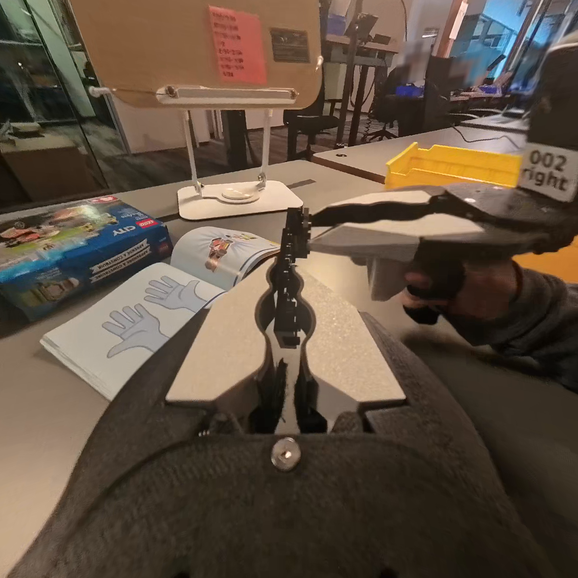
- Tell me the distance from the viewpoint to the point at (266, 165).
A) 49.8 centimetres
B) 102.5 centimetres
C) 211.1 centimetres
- A)
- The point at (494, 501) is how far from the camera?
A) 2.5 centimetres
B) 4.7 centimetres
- B)
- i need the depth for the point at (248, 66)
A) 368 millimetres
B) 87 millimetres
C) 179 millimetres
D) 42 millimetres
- A)
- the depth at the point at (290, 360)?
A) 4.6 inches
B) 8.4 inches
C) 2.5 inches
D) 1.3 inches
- B)
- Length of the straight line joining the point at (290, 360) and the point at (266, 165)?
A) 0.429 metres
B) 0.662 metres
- A)
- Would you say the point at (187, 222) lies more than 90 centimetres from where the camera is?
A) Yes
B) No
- B)
